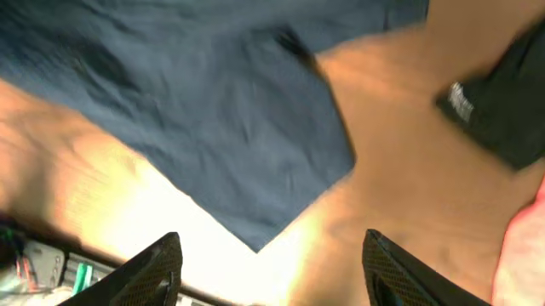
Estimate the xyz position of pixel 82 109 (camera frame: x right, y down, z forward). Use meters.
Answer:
(-0.298, -0.068, 0.435)

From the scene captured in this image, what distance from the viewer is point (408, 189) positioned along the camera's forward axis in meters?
0.404

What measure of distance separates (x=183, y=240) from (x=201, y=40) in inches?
12.35

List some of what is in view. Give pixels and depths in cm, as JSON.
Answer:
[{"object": "black-and-coral shirt", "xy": [493, 110], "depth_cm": 37.0}]

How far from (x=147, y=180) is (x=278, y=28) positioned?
30.8 centimetres

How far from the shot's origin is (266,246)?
43.4 cm

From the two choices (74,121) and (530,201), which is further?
(74,121)

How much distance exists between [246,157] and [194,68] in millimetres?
156

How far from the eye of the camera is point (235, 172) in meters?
0.425

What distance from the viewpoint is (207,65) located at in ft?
1.353

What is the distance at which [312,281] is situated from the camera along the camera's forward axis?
433mm

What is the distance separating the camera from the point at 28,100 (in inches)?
17.52

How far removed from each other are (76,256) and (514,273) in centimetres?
67.0

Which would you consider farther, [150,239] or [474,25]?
[150,239]

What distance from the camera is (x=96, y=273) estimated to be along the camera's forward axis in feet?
1.448

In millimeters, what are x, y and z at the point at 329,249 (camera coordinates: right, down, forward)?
(91, 151, 425)

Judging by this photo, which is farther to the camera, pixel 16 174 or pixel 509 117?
pixel 16 174

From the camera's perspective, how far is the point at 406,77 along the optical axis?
1.274 ft
